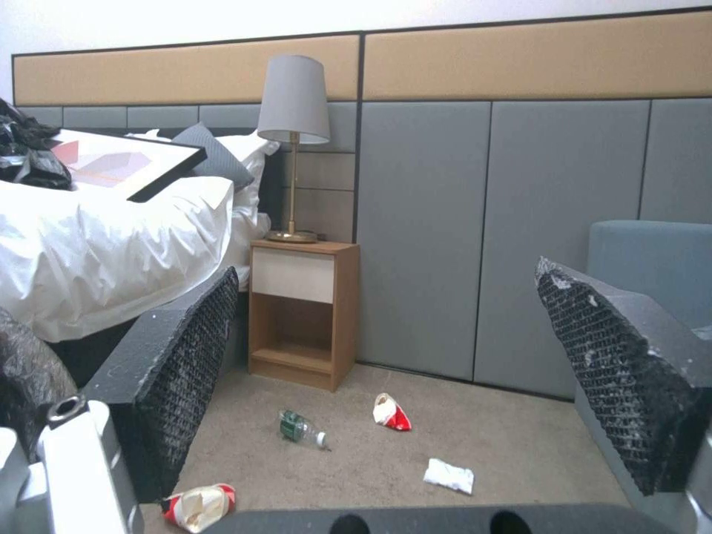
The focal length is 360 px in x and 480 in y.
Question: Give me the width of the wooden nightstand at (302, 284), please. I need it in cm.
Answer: 44.5 cm

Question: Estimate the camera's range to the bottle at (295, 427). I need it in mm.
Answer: 1097 mm

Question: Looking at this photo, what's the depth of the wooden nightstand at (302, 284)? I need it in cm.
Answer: 134.2 cm

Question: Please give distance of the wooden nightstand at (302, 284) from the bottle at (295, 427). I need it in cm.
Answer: 40.3 cm

